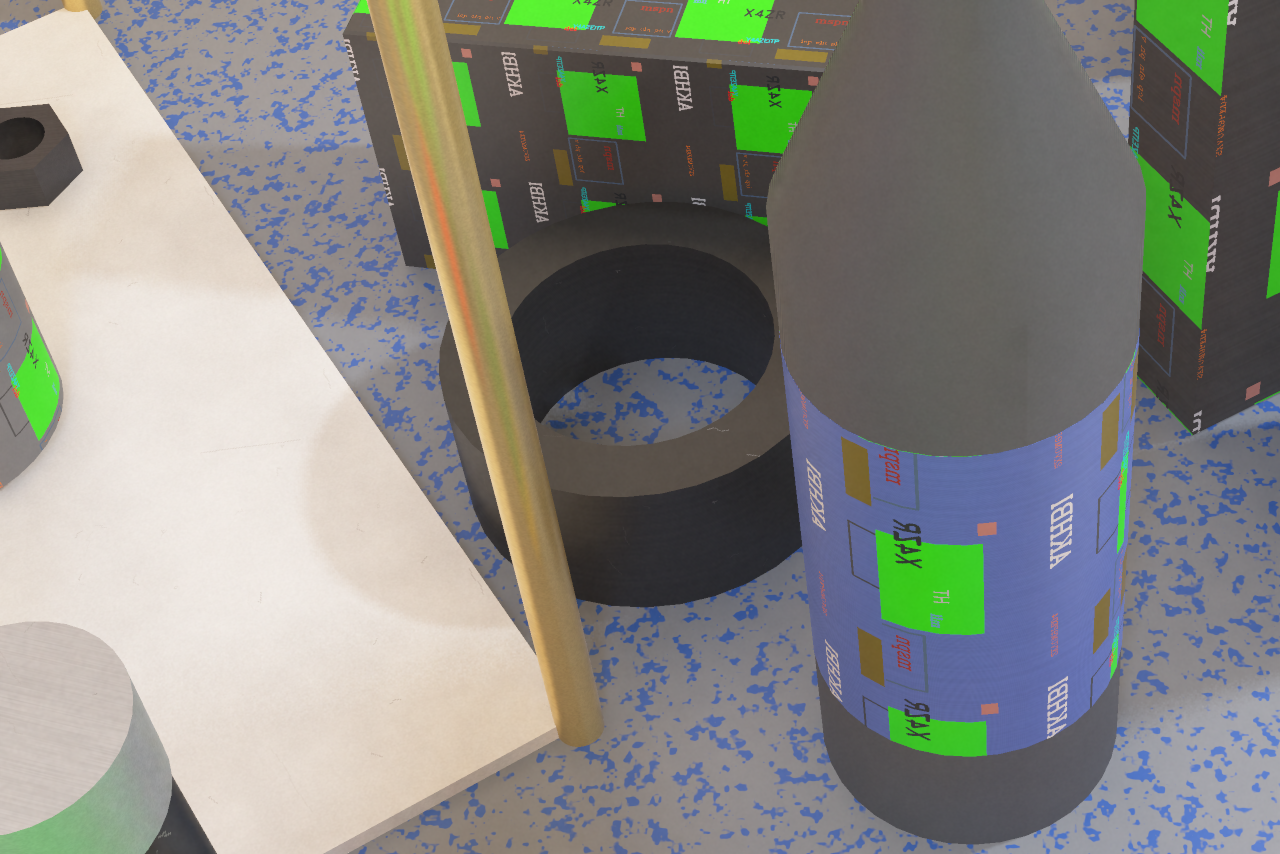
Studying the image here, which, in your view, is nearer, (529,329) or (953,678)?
(953,678)

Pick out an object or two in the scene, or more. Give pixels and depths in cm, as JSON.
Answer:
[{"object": "nut", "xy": [34, 157], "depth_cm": 77.6}]

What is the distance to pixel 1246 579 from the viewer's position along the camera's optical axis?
0.635 metres

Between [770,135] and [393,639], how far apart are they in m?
0.176

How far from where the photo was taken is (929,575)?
51.1 cm

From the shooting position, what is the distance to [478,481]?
2.134 ft

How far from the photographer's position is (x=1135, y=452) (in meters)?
0.668

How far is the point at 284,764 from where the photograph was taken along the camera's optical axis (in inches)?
24.66

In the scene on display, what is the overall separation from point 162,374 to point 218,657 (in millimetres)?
113

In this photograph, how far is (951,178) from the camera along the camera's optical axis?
44.0 centimetres

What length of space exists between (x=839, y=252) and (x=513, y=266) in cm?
23.4

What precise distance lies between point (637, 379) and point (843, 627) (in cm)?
18.0

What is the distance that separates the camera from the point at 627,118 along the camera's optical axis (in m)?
0.678

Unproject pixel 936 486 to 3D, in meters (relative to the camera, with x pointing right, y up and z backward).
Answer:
(0.061, -0.012, -0.488)

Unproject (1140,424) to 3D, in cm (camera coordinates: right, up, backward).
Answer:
(14.3, 0.1, -67.5)

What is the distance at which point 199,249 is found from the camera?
0.762 meters

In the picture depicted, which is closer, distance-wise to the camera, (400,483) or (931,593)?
(931,593)

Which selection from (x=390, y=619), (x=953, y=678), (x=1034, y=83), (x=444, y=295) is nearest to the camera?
(x=1034, y=83)
